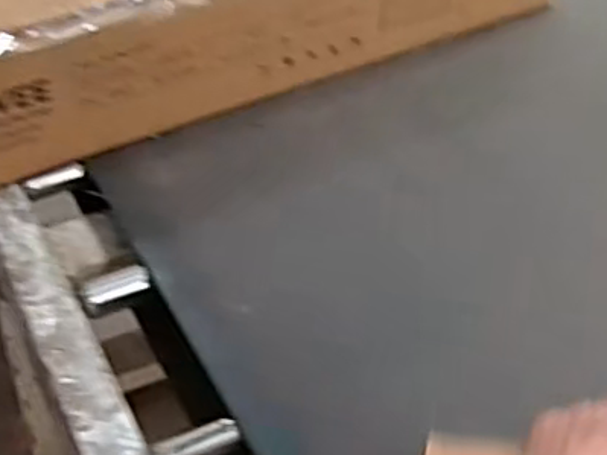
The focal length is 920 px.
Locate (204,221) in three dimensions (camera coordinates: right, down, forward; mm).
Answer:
(-97, -6, 905)

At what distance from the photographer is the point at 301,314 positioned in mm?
831

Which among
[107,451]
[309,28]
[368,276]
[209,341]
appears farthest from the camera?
[309,28]

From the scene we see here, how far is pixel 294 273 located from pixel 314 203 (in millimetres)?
109

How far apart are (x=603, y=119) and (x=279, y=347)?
0.480 meters

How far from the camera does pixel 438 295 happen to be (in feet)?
2.795

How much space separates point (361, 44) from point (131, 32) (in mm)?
316

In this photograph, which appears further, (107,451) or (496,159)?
(496,159)

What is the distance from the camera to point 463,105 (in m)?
1.094

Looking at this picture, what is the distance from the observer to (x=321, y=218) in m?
0.930

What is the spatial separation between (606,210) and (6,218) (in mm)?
598

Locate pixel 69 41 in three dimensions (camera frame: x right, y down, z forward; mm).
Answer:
(-233, -186, 895)

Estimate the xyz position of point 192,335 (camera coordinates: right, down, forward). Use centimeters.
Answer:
(-9.5, 9.3, 79.1)

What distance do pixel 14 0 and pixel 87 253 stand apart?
0.294m

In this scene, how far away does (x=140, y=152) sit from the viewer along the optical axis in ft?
3.257

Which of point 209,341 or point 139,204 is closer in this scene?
point 209,341

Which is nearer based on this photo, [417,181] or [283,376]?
[283,376]

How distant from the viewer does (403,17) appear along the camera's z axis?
3.725 ft

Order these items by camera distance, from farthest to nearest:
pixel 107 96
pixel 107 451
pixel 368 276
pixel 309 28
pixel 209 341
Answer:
pixel 309 28
pixel 107 96
pixel 368 276
pixel 209 341
pixel 107 451

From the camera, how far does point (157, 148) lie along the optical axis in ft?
3.299

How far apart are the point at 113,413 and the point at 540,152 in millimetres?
548

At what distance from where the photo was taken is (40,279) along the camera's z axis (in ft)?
2.767

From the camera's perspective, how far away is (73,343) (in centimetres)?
79.8
